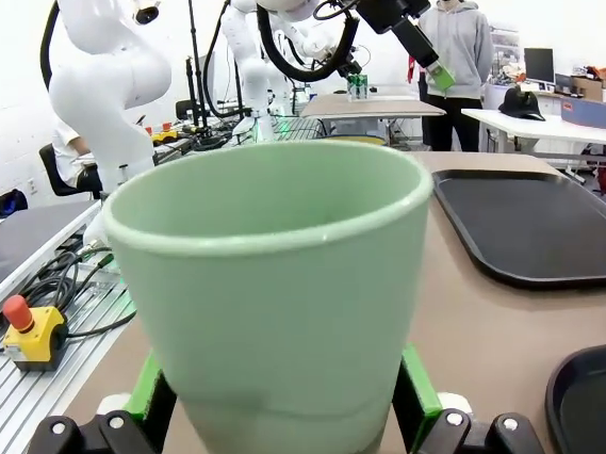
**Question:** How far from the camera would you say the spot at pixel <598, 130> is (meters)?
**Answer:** 1.165 m

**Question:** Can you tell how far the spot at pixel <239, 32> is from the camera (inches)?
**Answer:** 62.8 in

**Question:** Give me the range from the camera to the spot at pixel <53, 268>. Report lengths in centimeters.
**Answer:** 60.9 cm

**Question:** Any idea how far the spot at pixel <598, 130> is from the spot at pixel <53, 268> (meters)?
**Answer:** 1.778 m

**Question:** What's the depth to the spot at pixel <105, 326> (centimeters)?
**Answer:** 52.3 cm

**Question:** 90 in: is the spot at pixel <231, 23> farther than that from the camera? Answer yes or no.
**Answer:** no

